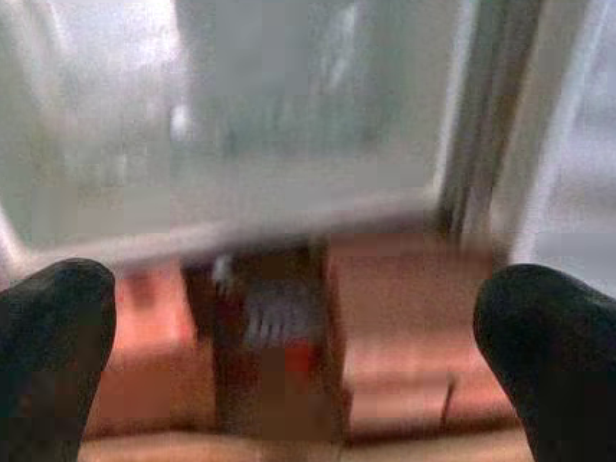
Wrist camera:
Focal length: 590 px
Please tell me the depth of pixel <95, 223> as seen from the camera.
about 21.6 inches
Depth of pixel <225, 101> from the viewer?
about 22.0 inches
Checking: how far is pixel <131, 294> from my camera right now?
about 22.9 inches
